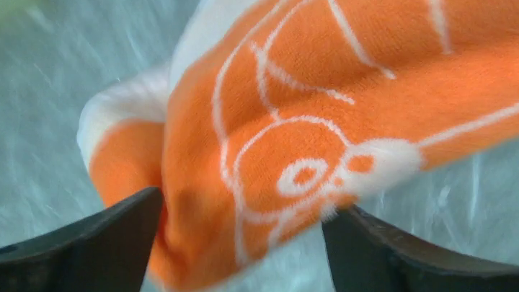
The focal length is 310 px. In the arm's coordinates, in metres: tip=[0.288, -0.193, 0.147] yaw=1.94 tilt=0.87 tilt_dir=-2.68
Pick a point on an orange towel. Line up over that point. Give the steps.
Orange towel: at (322, 112)
Where the gripper would land: (239, 193)
Offset right in the image ≈ 0.036 m
Offset up in the image ≈ 0.035 m
Image right, in the arm's axes = (cos(yaw), sin(yaw)) = (cos(1.94), sin(1.94)) = (-0.361, 0.933)
Image up, in the arm's axes = (-sin(yaw), cos(yaw)) = (-0.933, -0.361)
Move = offset right × image right + offset up × image up = 0.036 × (-0.361, 0.933) + 0.035 × (-0.933, -0.361) = (-0.046, 0.021) m
Target = tip + move = (0.288, -0.193) + (-0.046, 0.021) = (0.242, -0.172) m
Distance to move = √((-0.046)² + 0.021²) = 0.051 m
Lined up before moving (within 0.02 m)? 0.051 ≥ 0.02, so no
